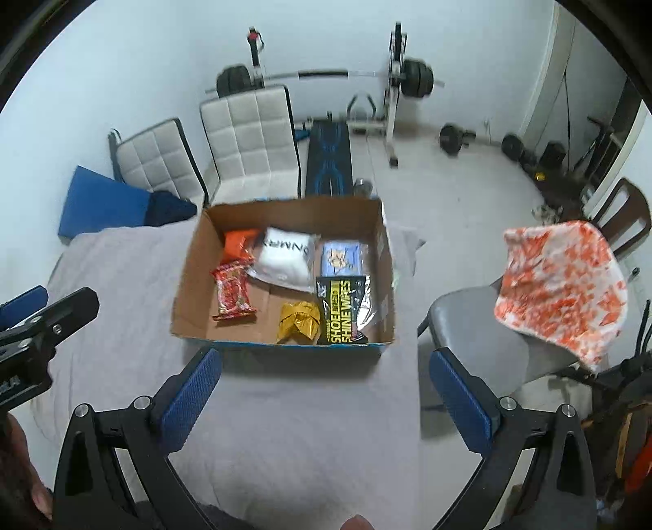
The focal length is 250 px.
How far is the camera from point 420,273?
1.264m

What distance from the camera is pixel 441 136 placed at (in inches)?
69.15

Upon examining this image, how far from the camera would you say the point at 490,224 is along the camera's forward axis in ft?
4.648

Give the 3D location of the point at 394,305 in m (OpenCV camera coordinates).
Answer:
(0.095, 0.038, 0.325)

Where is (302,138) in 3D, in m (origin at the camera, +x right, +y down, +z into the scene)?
(-0.175, -1.144, 1.849)

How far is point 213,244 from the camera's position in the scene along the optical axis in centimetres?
46.7

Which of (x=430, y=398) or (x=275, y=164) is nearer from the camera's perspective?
(x=430, y=398)

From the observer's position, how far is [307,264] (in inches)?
17.03

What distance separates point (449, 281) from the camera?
1.232 meters

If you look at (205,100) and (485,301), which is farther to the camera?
(205,100)

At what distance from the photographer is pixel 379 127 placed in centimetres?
181.9

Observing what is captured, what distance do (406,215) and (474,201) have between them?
1.994 ft

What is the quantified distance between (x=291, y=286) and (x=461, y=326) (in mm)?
570

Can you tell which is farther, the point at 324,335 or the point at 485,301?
the point at 485,301

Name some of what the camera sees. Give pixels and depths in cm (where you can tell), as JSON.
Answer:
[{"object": "shoe wipes", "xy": [340, 312], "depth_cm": 39.6}, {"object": "box", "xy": [191, 294], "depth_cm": 39.0}, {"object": "orange-and-white cloth", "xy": [562, 285]}, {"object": "grey chair", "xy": [468, 326], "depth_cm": 69.2}]

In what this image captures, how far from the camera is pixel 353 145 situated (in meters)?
1.854

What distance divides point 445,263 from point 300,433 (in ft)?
4.026

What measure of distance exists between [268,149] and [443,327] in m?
0.983
